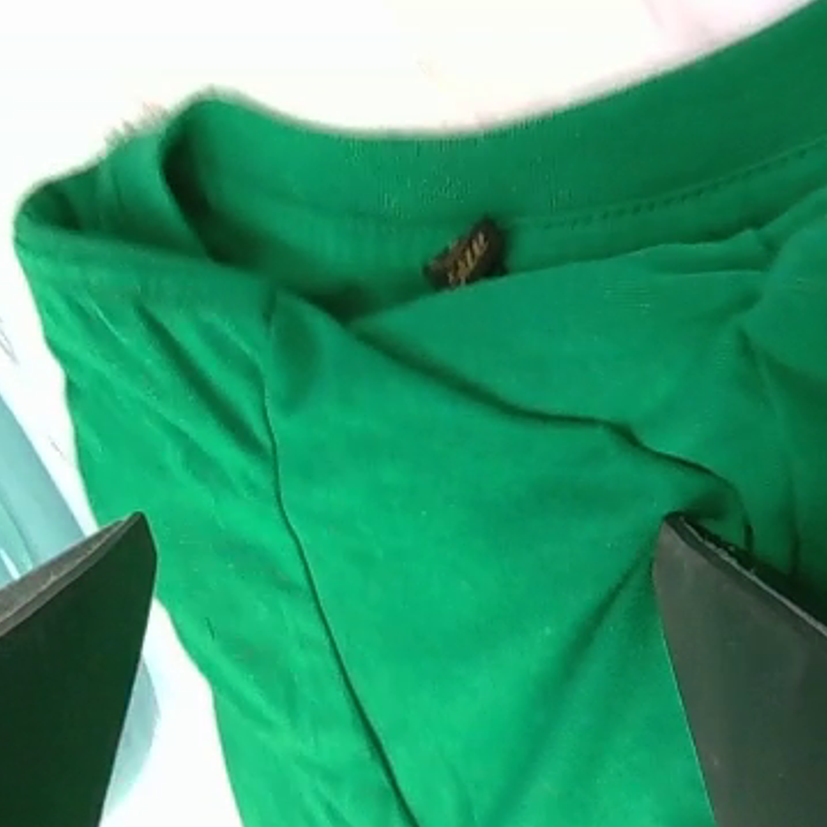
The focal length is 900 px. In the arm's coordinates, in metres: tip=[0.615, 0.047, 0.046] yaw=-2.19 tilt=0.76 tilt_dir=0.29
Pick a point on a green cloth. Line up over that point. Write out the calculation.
Green cloth: pixel (821, 305)
Where the gripper would land: (458, 502)
Gap right in the image ≈ 0.054 m
Gap up in the image ≈ 0.047 m
Image right, in the arm's axes = (cos(yaw), sin(yaw)) = (cos(-2.19), sin(-2.19)) = (-0.580, -0.814)
Image up, in the arm's axes = (-sin(yaw), cos(yaw)) = (0.814, -0.580)
Move = gap right · image right + gap up · image up = 0.054 · (-0.580, -0.814) + 0.047 · (0.814, -0.580) = (0.007, -0.071) m
Target = tip + move = (0.615, 0.047) + (0.007, -0.071) = (0.622, -0.024) m
Distance to move = √(0.007² + (-0.071)²) = 0.071 m
Lined up to begin with (within 0.02 m)? 0.071 ≥ 0.02, so no
